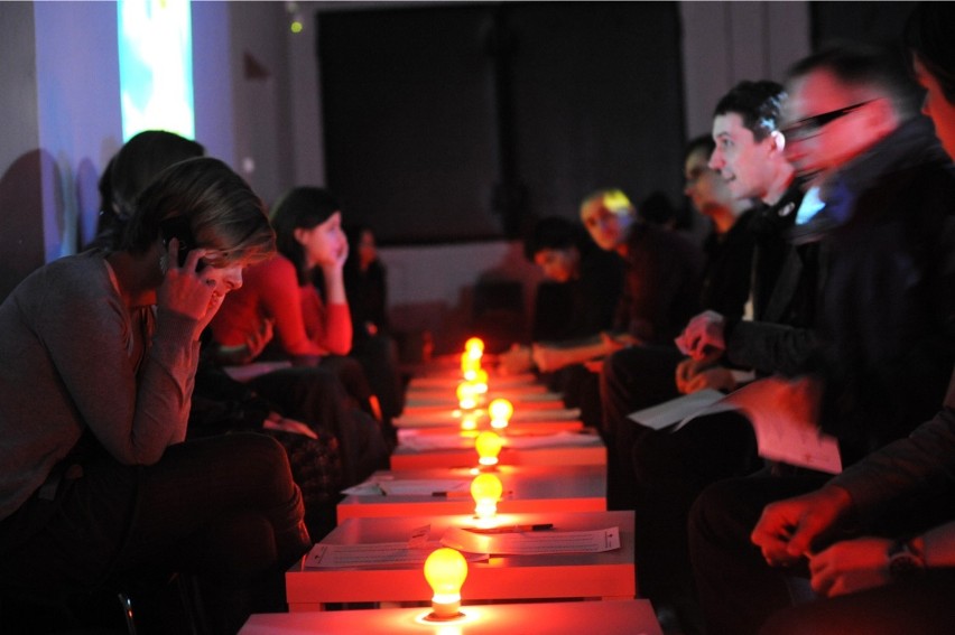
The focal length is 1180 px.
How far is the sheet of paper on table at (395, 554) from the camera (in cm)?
195.2
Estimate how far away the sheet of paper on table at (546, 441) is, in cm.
316.0
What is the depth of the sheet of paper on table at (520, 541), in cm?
201.0
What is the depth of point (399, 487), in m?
2.65
